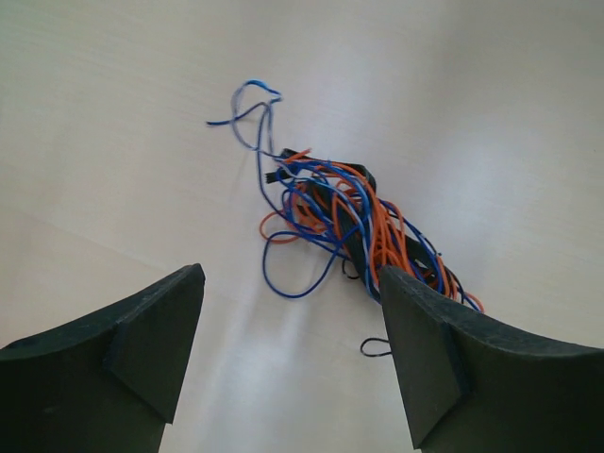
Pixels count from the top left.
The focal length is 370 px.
Please compute the straight-line distance between pixel 32,162 and pixel 408,63. Answer in mm. Number only.
257
How far do you reckon pixel 461,40 is from pixel 69,293 in mm? Number only.
301
Distance of pixel 69,293 from the lens in mm? Number only.
238
From this vantage point, how far off is pixel 257,267 in mm? Number only.
231
What is the distance between the camera and pixel 32,162 in mm? Number only.
246
